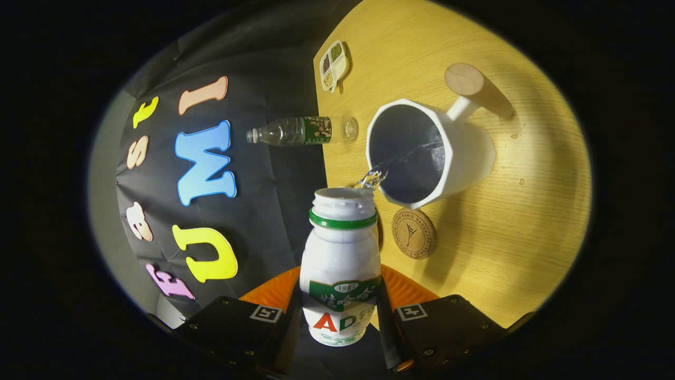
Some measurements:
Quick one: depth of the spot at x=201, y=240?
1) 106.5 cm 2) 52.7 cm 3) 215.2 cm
2)

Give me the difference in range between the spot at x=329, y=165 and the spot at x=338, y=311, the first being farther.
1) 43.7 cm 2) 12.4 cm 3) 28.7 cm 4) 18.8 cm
1)

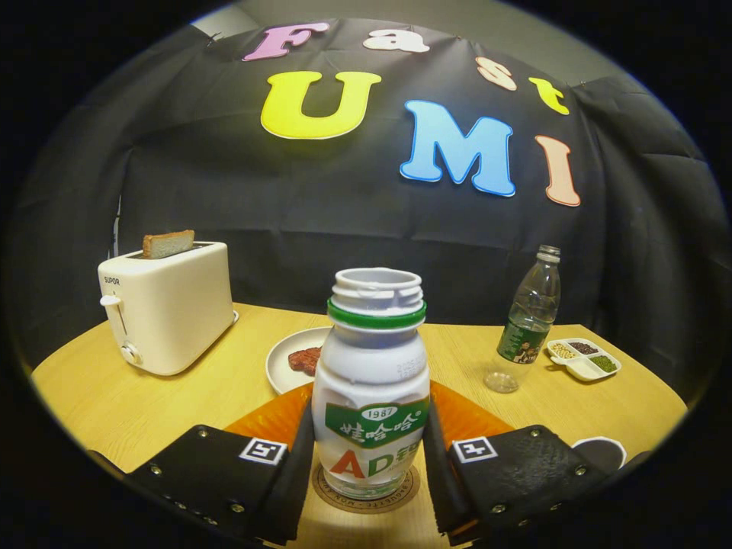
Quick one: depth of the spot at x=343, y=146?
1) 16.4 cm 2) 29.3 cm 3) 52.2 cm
3)

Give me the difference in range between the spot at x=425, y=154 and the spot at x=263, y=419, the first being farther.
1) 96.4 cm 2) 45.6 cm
2)

